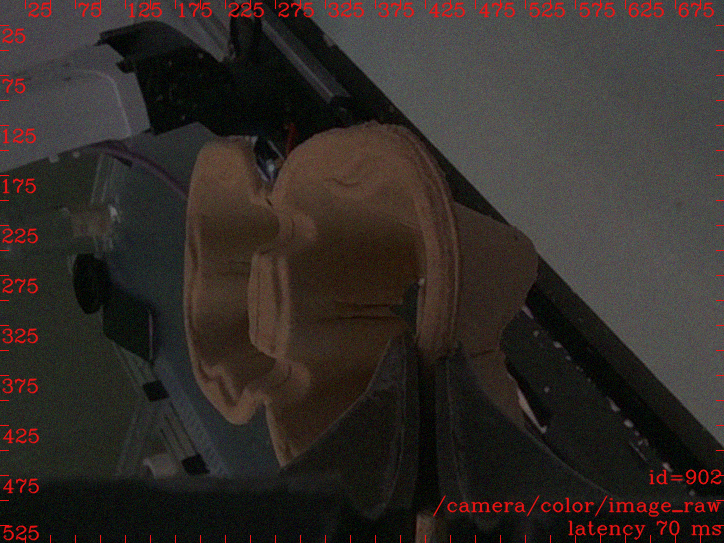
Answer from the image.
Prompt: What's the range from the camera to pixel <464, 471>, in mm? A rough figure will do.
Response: 75

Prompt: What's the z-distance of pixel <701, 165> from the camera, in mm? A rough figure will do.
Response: 344

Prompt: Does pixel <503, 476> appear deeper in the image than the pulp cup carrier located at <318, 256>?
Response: No

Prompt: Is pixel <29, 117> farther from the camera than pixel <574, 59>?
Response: Yes

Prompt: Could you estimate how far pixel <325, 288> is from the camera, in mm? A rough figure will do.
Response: 165

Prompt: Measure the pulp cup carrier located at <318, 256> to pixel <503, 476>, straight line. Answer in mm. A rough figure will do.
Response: 99

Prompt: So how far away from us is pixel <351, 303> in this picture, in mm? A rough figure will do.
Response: 166

